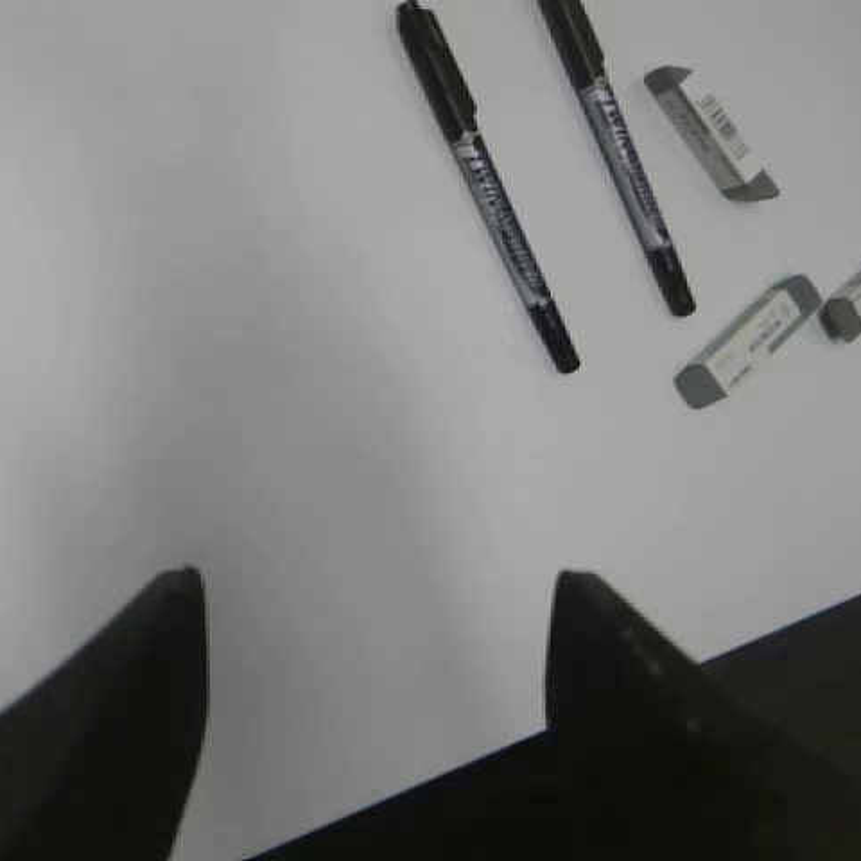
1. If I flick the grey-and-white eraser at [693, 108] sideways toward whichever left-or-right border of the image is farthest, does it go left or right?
left
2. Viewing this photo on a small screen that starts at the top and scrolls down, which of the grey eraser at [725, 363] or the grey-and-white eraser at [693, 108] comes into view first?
the grey-and-white eraser
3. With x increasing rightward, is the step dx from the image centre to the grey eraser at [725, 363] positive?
yes
